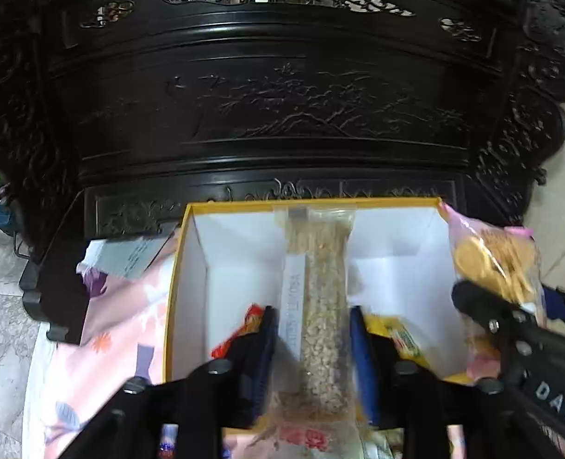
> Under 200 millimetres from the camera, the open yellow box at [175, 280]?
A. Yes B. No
B
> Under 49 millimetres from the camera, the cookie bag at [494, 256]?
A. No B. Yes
A
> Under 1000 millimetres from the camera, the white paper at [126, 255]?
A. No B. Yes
B
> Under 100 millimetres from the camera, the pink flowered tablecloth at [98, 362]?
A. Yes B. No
B
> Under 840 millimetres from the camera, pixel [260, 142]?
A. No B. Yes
B
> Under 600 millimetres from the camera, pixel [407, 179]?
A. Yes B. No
A
